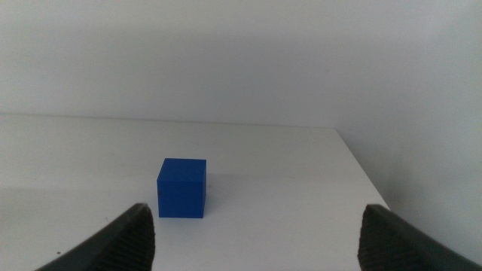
Not the length, the width: how wide is the blue cube in cm? Use a full sentence.
A grasp on the blue cube requires a jaw opening of about 5.3 cm.
Give the depth of the blue cube relative to the camera. Use cm. Use a full sentence.
From the lens, the blue cube is about 37.3 cm away.
